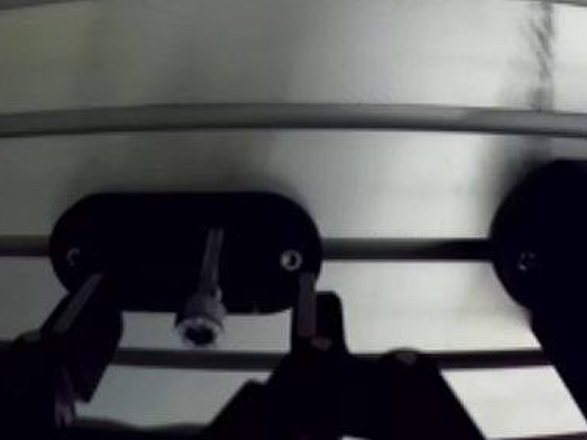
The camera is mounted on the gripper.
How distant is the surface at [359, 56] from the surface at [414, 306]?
around 99 millimeters

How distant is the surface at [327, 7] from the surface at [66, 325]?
around 131 millimeters

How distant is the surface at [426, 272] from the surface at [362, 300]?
around 27 millimeters

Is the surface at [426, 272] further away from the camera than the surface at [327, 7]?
yes

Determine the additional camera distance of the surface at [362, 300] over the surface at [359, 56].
around 32 millimeters

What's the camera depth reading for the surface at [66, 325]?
around 141 millimeters

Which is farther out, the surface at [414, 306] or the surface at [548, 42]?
the surface at [414, 306]

